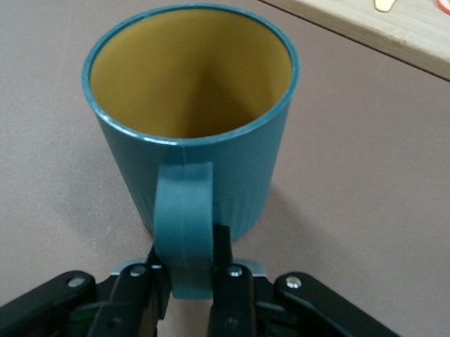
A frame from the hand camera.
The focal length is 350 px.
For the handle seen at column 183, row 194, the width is 1.8cm.
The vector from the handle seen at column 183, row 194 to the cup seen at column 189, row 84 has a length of 8.3cm.
